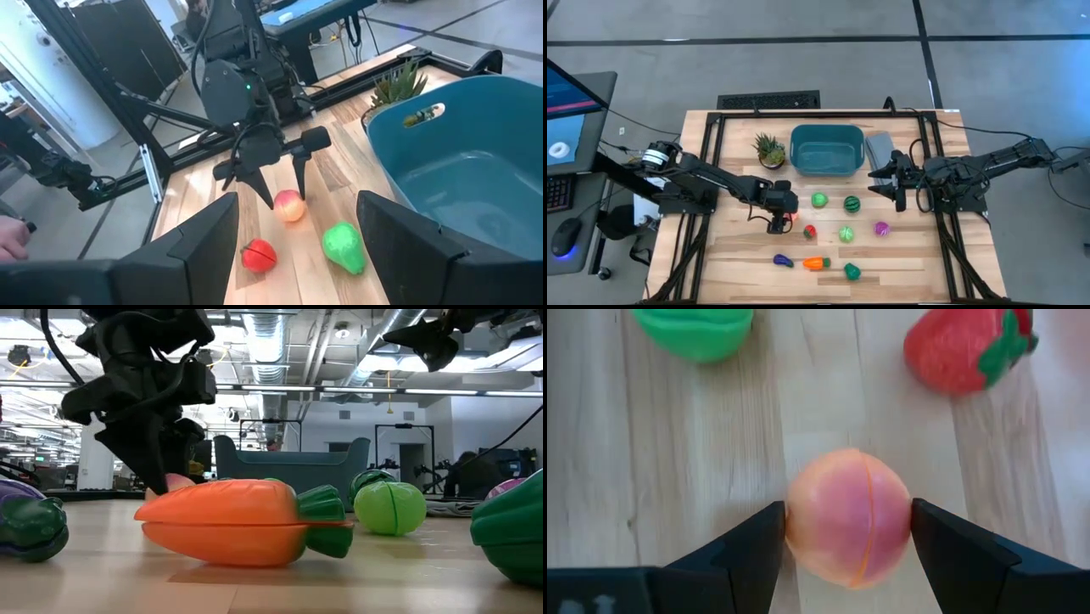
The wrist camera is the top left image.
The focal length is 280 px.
For alignment with the teal tupperware at (475, 118), the direction of travel is right.
